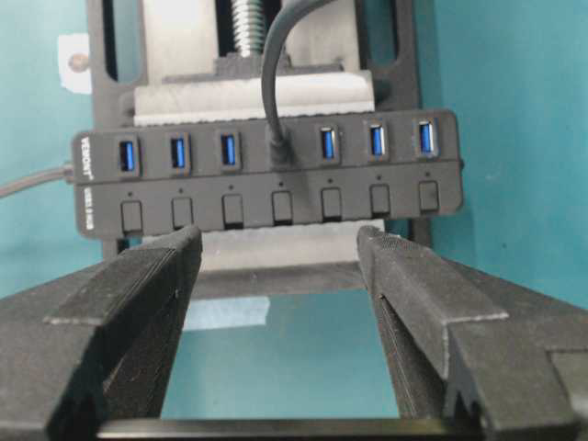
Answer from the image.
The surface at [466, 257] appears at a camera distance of 305 millimeters.
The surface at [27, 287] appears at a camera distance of 303 millimeters.
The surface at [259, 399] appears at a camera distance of 303 millimeters.
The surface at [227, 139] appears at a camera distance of 249 millimeters.
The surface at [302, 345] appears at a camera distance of 304 millimeters.
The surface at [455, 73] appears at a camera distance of 307 millimeters.
